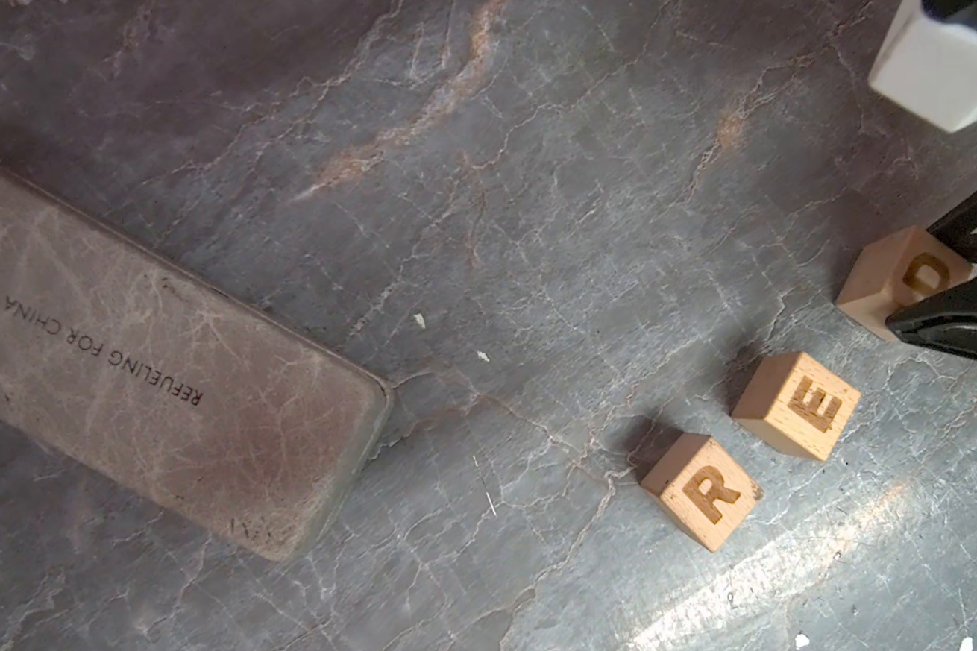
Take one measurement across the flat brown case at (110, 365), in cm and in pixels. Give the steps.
Actual span ≈ 6.8 cm
Edge pixels: (65, 454), (165, 261)
Span in the image = √((165 - 65)² + (454 - 261)²) = 217 px
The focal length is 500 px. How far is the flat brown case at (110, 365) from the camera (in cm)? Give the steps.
Distance from the camera = focal length × actual span / span in the image = 500 × 6.8 / 217 = 15.7 cm
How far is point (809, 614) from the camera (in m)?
0.23
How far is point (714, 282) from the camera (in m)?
0.22
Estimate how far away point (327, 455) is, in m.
0.17
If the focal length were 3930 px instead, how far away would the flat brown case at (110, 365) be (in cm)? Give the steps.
Distance from the camera = focal length × actual span / span in the image = 3930 × 6.8 / 217 = 123.2 cm
